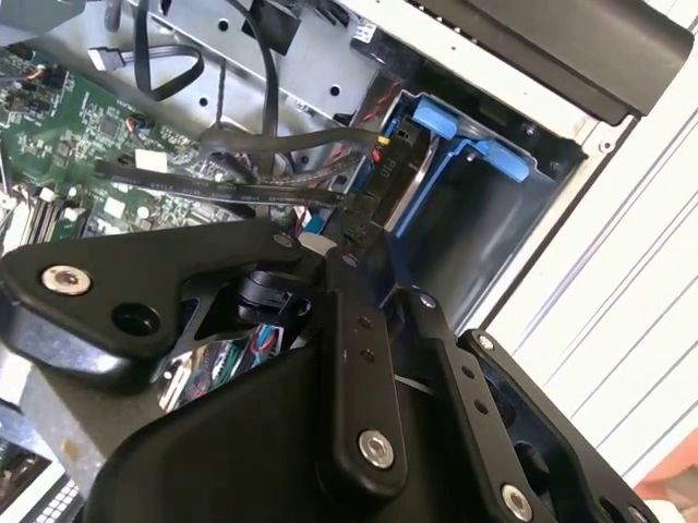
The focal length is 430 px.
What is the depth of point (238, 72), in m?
0.293
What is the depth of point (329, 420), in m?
0.068
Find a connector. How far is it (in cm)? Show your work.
Pixel: (107, 59)
Endpoints: (91, 59), (123, 59)
Size in pixels = 123 - 91 = 32 px
Actual size ≈ 2.1 cm
Distance from the camera = focal length · actual size / size in pixels = 430 · 2.1 / 32 = 28.2 cm
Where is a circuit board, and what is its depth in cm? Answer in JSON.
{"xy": [63, 124], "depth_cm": 30.1}
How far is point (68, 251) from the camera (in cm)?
7.4
